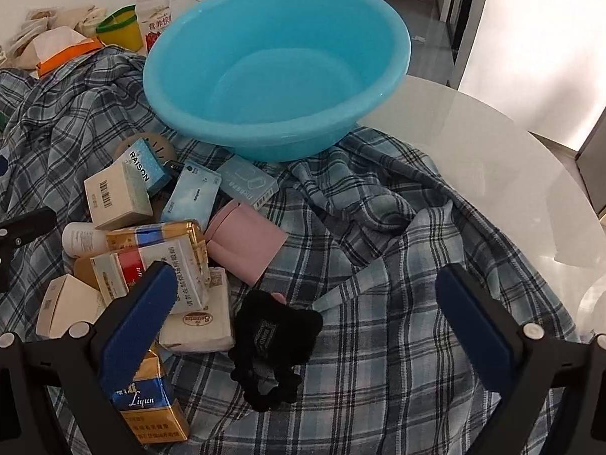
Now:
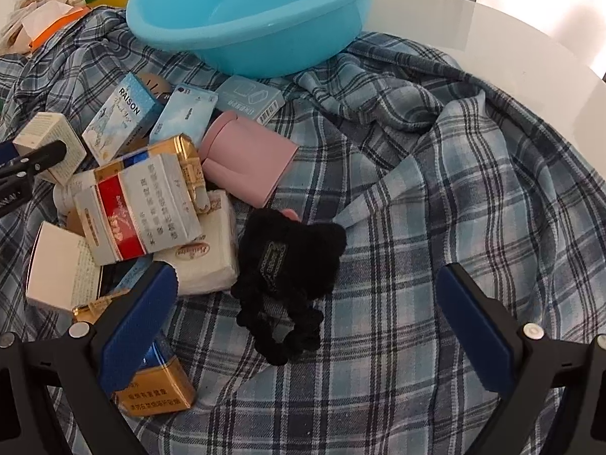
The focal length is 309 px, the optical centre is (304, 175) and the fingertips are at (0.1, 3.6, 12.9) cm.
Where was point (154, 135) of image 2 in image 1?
[167, 212]
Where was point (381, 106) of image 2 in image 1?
[362, 210]
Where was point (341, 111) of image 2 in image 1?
[327, 208]
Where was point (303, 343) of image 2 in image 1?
[285, 397]
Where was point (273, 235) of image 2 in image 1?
[265, 314]
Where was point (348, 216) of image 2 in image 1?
[325, 302]
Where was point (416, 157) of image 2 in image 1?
[385, 260]
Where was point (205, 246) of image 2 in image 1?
[208, 316]
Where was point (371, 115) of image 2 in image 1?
[353, 215]
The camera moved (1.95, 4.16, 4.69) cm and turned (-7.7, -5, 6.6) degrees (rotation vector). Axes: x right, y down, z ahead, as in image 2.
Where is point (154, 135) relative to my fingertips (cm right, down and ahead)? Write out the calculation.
In image 1: (167, 212)
Lens distortion: too large to triangulate
Depth by eye ≈ 21.3 cm
Right of the camera ≈ -11.4 cm
Down from the camera ≈ -3.1 cm
Offset = (right, down, depth) - fingertips = (-11.4, -3.1, 21.3) - (0.1, 3.6, 12.9) = (-11.5, -6.7, 8.4) cm
If I closed now, would that point be between the fingertips? no
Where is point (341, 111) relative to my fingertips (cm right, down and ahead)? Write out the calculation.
In image 1: (327, 208)
Lens distortion: small
With the camera's turn undone = (327, 208) rotated by (7.7, 5, -6.6) degrees = (355, 162)
Shift in y = 162 - 111 = 51 px
Pixels from centre = 162 - 175 = -13 px
Depth = (focal length · move down - pixels from centre · move ahead) / shift = (309 · 4.16 - (-13) · 4.69) / 51 = (1285.44 - (-60.97)) / 51 = 1346.41 / 51 = 26.4 cm
Right of the camera ≈ 3.3 cm
Down from the camera ≈ -5.6 cm
Offset = (right, down, depth) - fingertips = (3.3, -5.6, 26.4) - (0.1, 3.6, 12.9) = (3.2, -9.2, 13.5) cm
If I closed now, would that point be between the fingertips? no
